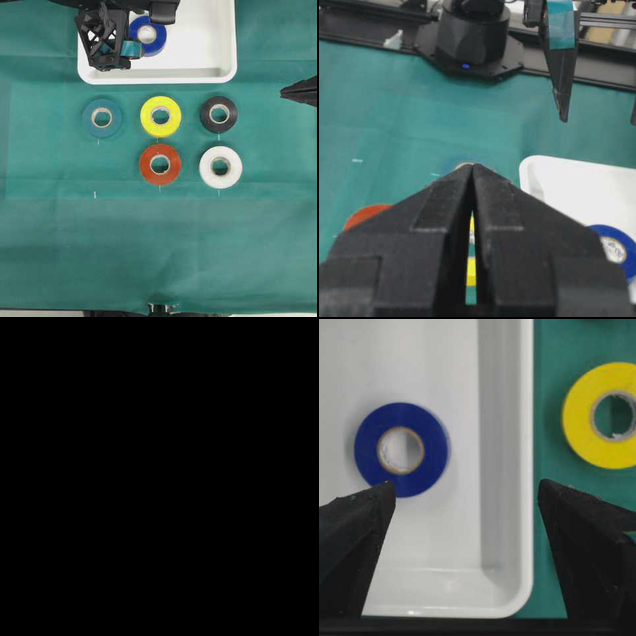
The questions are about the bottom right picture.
- So how far away from us is the tape at (402,449) in this picture, in cm? Tell me briefly.
- Approximately 33.9 centimeters.
- Depth of point (386,466) from the viewer, in cm? Tell me briefly.
- About 32.5 centimeters.
- Need depth of point (395,353) from the camera. Give it in cm. Tell me briefly.
- 33.5 centimeters or so.
- Any idea how far the tape at (402,449) is from point (563,513), in cm? Tell me briefly.
- About 23.0 centimeters apart.
- What is the true 3D distance from point (450,366) to point (386,466), in cm? Tell me briefly.
- The distance is about 9.4 centimeters.
- Quick one: depth of point (521,588), in cm? Tell me briefly.
- Estimated at 31.1 centimeters.
